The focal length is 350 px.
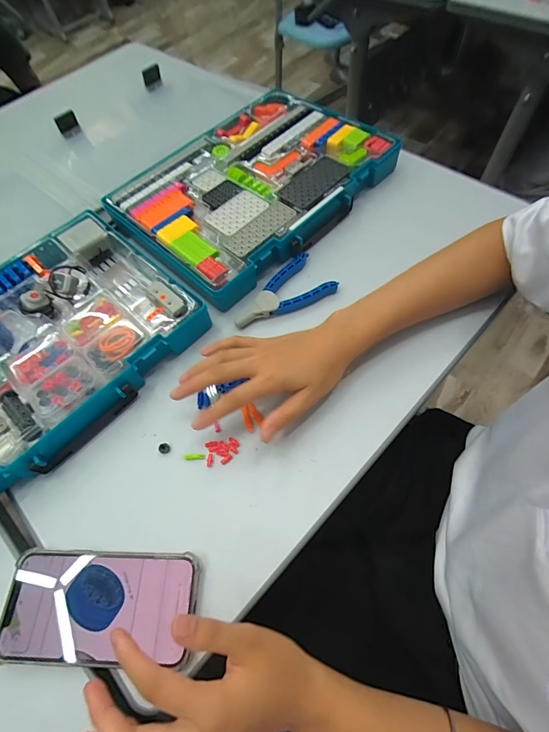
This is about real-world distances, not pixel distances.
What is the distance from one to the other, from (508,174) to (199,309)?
1.415 meters

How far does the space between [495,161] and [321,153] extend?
3.607 ft

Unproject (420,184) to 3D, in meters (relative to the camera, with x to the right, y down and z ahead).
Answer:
(0.218, -0.271, 0.524)

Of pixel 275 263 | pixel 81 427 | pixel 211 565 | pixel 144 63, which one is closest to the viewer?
pixel 211 565

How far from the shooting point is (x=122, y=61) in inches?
24.58

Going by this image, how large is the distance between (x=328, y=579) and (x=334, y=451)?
19.3 centimetres

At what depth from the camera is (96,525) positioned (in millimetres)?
335

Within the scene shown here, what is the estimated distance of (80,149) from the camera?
65.1 cm

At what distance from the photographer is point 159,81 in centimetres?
67.2

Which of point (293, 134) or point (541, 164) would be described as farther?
point (541, 164)

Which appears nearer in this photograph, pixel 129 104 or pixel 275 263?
pixel 275 263

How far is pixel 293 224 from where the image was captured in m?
0.443

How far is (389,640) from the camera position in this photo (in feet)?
1.303

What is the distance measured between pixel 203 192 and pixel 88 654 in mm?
517

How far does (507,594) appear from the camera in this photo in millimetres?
265

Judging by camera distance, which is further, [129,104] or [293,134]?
[129,104]

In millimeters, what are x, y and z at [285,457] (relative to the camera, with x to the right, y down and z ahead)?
(11, 90, 346)

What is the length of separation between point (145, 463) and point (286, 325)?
221mm

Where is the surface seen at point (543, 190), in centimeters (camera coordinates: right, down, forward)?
(85.8, -56.1, 111.9)

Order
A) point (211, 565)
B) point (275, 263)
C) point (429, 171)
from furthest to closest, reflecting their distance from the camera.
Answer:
point (429, 171) → point (275, 263) → point (211, 565)

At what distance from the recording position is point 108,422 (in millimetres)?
376

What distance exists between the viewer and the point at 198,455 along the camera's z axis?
1.165 feet

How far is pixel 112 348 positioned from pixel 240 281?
0.535ft
